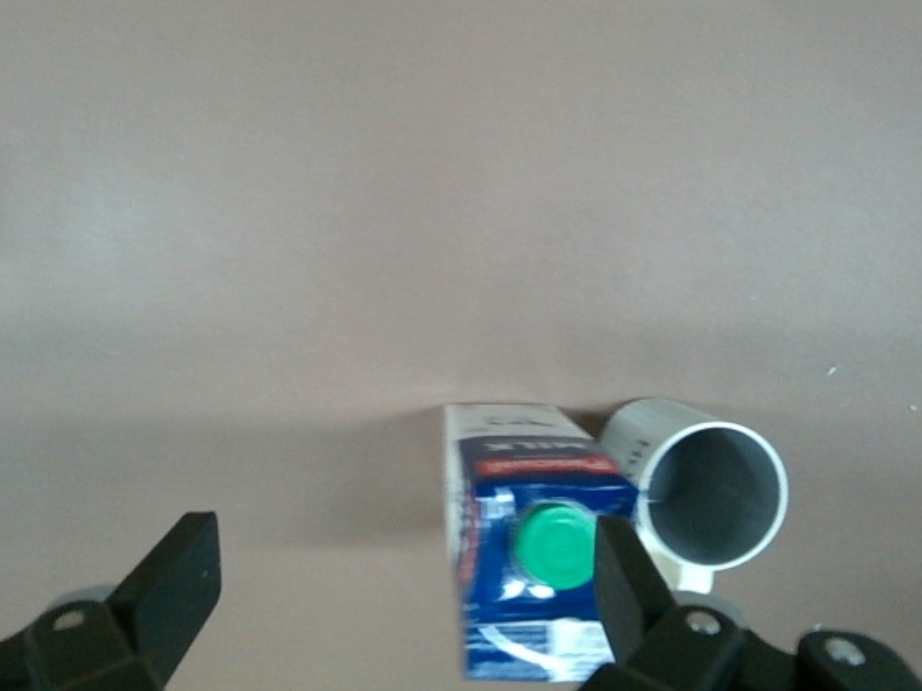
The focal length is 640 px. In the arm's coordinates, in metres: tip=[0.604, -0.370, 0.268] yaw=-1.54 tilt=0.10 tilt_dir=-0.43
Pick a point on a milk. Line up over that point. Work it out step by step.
Milk: pixel (532, 568)
Going straight down, the gripper lands at: (415, 403)
Gap right in the image ≈ 0.045 m
Gap up in the image ≈ -0.033 m
Image right, in the arm's axes = (cos(yaw), sin(yaw)) = (cos(-1.54), sin(-1.54)) = (0.031, -1.000)
Image up, in the arm's axes = (-sin(yaw), cos(yaw)) = (1.000, 0.031)
Move = gap right × image right + gap up × image up = 0.045 × (0.031, -1.000) + (-0.033) × (1.000, 0.031) = (-0.032, -0.046) m
Goal = tip + move = (0.604, -0.370) + (-0.032, -0.046) = (0.572, -0.416) m
Length of the move = √((-0.032)² + (-0.046)²) = 0.056 m
Lined up before the move (within 0.02 m)? 0.056 ≥ 0.02, so no
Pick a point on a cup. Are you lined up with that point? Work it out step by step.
Cup: pixel (712, 491)
Going straight down, the gripper lands at: (415, 403)
Gap right in the image ≈ 0.191 m
Gap up in the image ≈ -0.057 m
Image right, in the arm's axes = (cos(yaw), sin(yaw)) = (cos(-1.54), sin(-1.54)) = (0.031, -1.000)
Image up, in the arm's axes = (-sin(yaw), cos(yaw)) = (1.000, 0.031)
Move = gap right × image right + gap up × image up = 0.191 × (0.031, -1.000) + (-0.057) × (1.000, 0.031) = (-0.051, -0.193) m
Goal = tip + move = (0.604, -0.370) + (-0.051, -0.193) = (0.553, -0.563) m
Length of the move = √((-0.051)² + (-0.193)²) = 0.200 m
Lined up (within 0.02 m)? 0.200 ≥ 0.02, so no
